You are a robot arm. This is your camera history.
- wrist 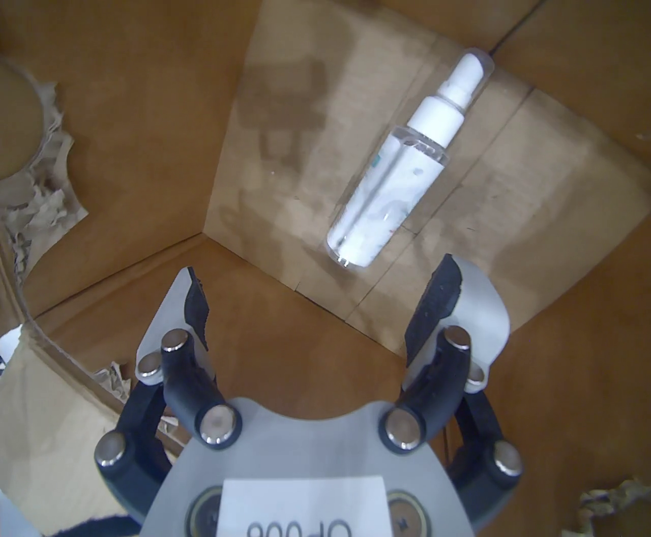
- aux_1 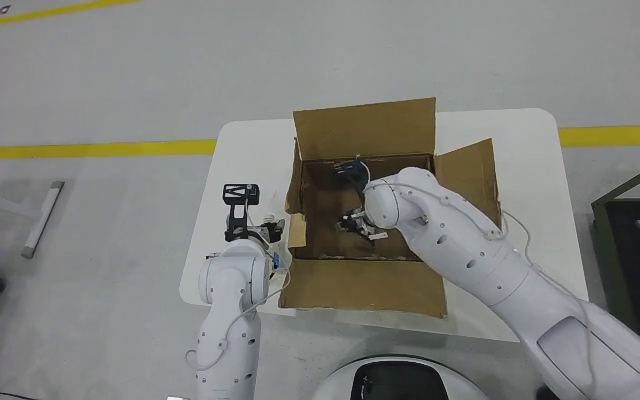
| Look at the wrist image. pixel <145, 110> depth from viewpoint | 13.2 centimetres |
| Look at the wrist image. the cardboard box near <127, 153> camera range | 13.7 centimetres |
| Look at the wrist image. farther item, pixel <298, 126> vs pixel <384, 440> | pixel <298, 126> |
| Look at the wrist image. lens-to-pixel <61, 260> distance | 13.6 centimetres |
